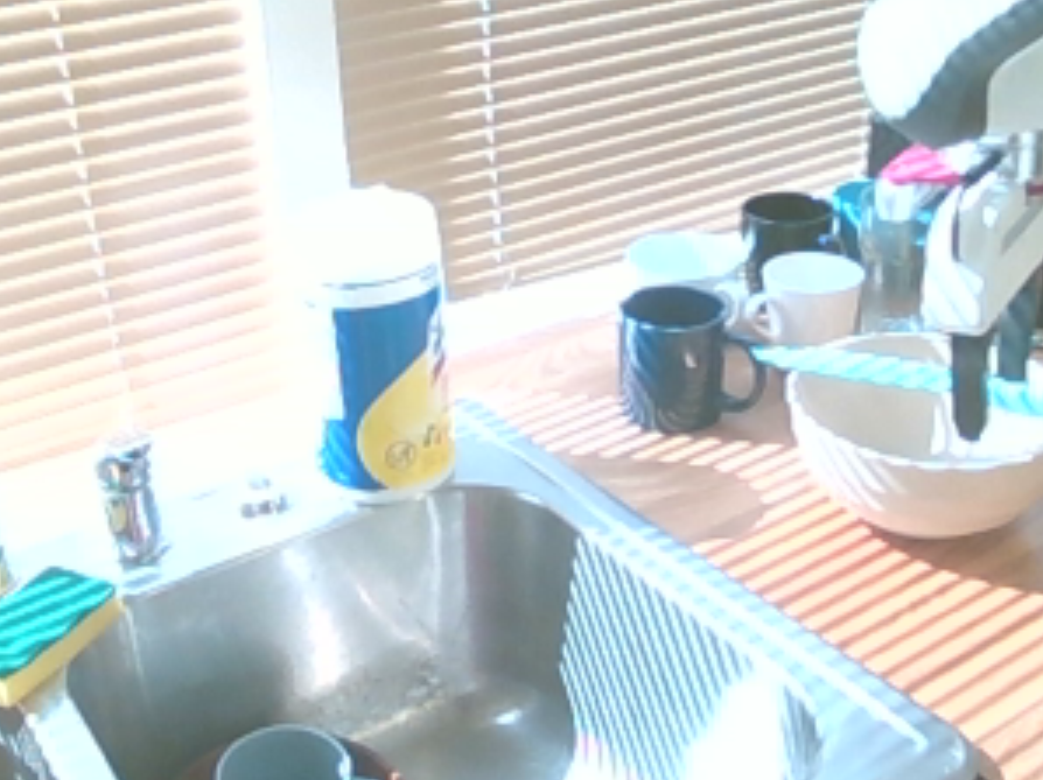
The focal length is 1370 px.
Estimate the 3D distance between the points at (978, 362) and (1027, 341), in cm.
10.2
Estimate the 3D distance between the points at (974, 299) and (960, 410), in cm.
11.4
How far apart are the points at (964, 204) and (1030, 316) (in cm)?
17.8
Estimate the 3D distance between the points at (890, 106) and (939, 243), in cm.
12.1
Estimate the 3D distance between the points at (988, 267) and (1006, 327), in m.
0.161
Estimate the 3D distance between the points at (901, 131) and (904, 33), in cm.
5.4
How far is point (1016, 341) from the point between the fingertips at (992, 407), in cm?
5.1
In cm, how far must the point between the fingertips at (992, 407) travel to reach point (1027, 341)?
5.3
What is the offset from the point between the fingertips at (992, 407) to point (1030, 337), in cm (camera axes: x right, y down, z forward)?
2.9, -4.6, 0.7
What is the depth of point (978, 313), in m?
0.784
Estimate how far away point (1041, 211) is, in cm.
85.5
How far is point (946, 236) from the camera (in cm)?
77.4
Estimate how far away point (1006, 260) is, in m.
0.809
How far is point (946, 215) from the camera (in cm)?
76.9
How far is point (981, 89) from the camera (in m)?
0.666
